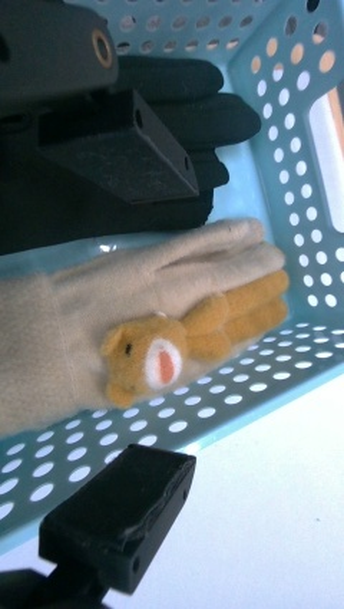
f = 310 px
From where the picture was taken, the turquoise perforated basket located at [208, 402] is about 16 cm away.
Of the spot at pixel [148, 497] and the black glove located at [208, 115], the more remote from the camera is the black glove located at [208, 115].
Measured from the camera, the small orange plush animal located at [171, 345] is 14 cm away.
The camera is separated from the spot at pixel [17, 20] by 5 cm.
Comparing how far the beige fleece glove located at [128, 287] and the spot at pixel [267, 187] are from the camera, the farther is the spot at pixel [267, 187].
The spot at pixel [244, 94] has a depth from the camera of 22 cm.
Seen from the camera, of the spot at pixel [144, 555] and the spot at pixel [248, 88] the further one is the spot at pixel [248, 88].
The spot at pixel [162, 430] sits 14 cm from the camera.
